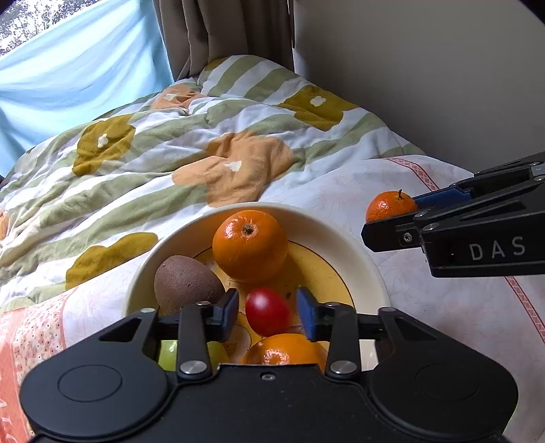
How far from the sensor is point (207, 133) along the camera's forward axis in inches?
24.93

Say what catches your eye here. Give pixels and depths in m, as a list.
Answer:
- wall (426, 68): 0.556 m
- cream bowl (341, 232): 0.203 m
- green fruit (169, 353): 0.128 m
- small red fruit (267, 312): 0.171 m
- brown kiwi (186, 283): 0.175 m

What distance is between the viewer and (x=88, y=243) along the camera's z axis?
48.5 cm

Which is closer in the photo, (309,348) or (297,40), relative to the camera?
(309,348)

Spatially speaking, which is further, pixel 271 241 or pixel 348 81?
pixel 348 81

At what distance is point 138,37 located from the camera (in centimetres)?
82.5

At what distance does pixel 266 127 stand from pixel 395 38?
57.7 cm

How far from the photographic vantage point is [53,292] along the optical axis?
0.412 metres

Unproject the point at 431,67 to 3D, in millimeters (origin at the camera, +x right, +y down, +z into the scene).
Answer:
(508, -528, 535)

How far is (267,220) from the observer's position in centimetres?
19.5

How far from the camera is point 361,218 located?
0.253 m

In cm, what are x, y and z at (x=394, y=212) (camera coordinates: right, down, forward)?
(7.4, -1.4, 13.5)

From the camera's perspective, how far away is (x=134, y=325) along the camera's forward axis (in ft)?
0.283

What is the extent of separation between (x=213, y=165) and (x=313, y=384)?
575 millimetres

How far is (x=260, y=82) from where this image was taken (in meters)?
0.803

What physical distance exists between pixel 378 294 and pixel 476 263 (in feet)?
0.377

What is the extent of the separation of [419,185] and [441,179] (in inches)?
1.66

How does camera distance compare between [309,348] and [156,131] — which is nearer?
[309,348]
